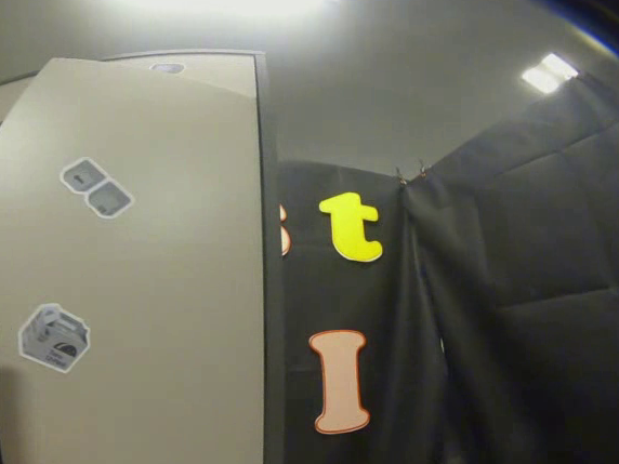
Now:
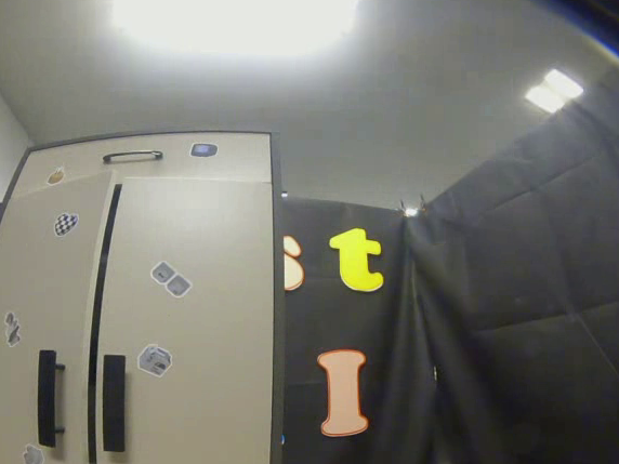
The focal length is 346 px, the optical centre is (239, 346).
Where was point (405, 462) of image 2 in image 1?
[411, 462]
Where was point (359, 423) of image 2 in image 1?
[359, 417]
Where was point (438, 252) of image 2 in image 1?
[445, 218]
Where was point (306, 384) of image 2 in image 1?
[301, 371]
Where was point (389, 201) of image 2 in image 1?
[383, 167]
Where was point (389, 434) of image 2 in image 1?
[392, 430]
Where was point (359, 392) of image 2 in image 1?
[359, 380]
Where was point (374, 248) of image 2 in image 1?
[371, 214]
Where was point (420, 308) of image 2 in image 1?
[424, 283]
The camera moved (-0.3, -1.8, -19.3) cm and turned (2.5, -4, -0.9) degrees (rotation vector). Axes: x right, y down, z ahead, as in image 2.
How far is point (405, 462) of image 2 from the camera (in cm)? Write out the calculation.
Match in image 1: (411, 462)
Lens distortion: too large to triangulate
Depth by eye ≈ 102.2 cm
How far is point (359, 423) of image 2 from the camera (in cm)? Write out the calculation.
Match in image 1: (359, 417)
Lens distortion: too large to triangulate
Depth by eye ≈ 107.8 cm
